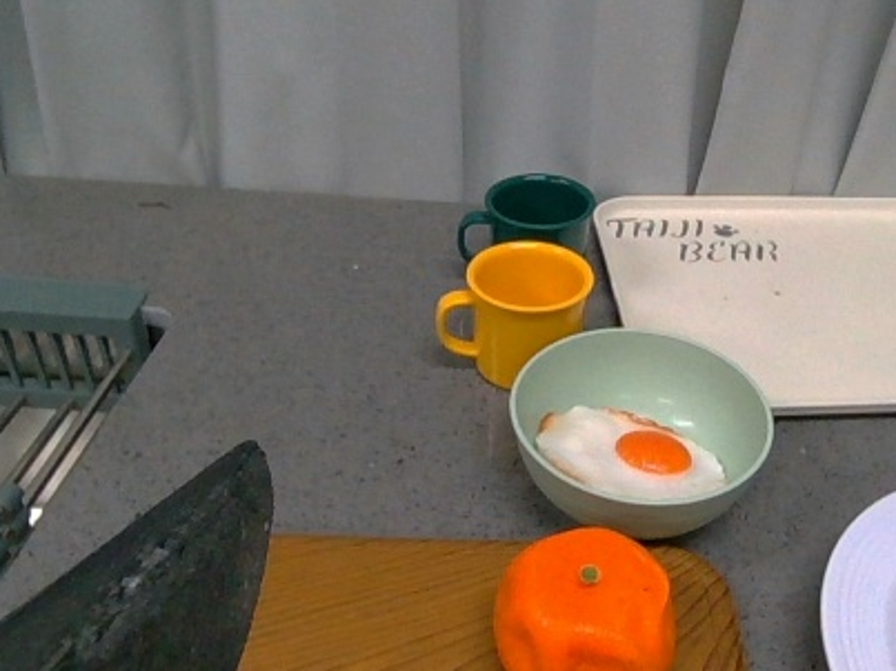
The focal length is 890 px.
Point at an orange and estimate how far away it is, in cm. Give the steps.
Pixel: (585, 627)
Opposite edges: (494, 624), (674, 624)
Span in pixels = 674 − 494 = 180 px
True span ≈ 7.1 cm
Depth = focal length × true span ÷ span in pixels = 890 × 7.1 ÷ 180 = 35.1 cm
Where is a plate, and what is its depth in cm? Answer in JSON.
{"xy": [857, 305], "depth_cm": 65.4}
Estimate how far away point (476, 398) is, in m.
0.544
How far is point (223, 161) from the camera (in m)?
0.756
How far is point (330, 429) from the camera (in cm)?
51.4
